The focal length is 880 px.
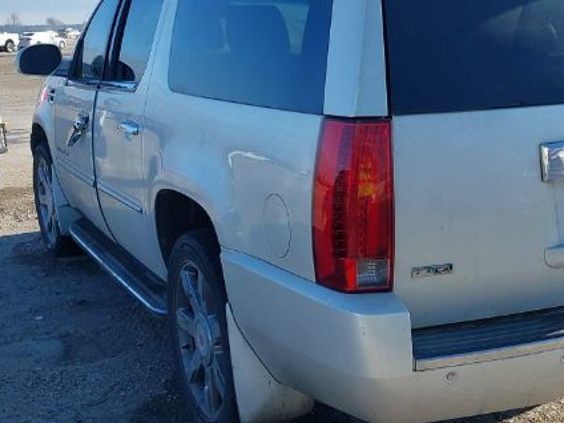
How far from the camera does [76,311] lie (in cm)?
566

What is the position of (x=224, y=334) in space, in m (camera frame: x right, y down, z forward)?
(-0.22, 0.48, 3.47)

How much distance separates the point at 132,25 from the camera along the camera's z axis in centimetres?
480

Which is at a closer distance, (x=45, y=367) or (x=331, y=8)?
(x=331, y=8)

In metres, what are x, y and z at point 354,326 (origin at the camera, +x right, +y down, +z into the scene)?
(0.22, 0.34, 2.60)

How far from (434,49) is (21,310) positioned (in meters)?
3.85

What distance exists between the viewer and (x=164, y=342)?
500 centimetres

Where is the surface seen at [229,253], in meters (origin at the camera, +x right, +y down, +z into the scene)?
(-0.19, 0.15, 3.25)

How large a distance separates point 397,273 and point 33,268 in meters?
4.58

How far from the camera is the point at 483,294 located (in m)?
2.76

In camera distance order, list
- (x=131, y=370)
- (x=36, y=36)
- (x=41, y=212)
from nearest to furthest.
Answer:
(x=131, y=370), (x=41, y=212), (x=36, y=36)

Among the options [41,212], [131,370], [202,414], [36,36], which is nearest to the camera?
[202,414]

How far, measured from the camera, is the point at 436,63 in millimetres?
2688

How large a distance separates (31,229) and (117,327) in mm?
2970

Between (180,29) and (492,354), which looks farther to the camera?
(180,29)

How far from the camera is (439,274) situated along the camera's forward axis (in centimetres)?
270

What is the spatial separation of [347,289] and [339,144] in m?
0.44

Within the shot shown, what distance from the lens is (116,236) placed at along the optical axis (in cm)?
521

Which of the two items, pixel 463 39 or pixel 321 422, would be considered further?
pixel 321 422

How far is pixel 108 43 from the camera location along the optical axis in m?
5.15

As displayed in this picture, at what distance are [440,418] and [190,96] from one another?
1.75 meters

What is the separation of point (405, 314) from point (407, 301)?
0.11 meters

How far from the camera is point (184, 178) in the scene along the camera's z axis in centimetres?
365
